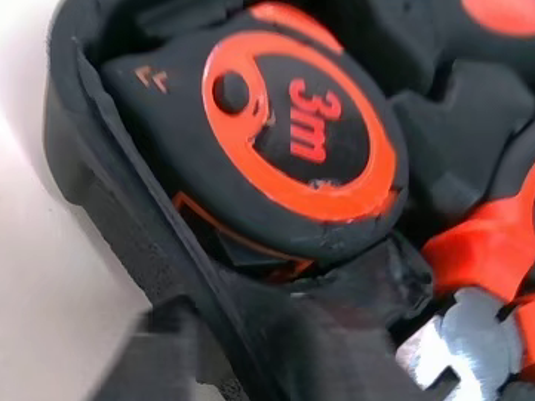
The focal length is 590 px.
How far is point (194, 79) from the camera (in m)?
0.106
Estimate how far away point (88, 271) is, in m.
0.121
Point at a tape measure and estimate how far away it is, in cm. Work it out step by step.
Location: (273, 139)
Opposite edges: (214, 28), (331, 262)
Size in the image = √((331 - 214)² + (262 - 28)²) = 262 px
True size ≈ 5.1 cm
Distance = focal length × true size / size in the image = 590 × 5.1 / 262 = 11.5 cm
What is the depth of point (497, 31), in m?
0.144
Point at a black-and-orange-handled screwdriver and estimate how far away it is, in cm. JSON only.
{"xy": [405, 28], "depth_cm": 13.5}
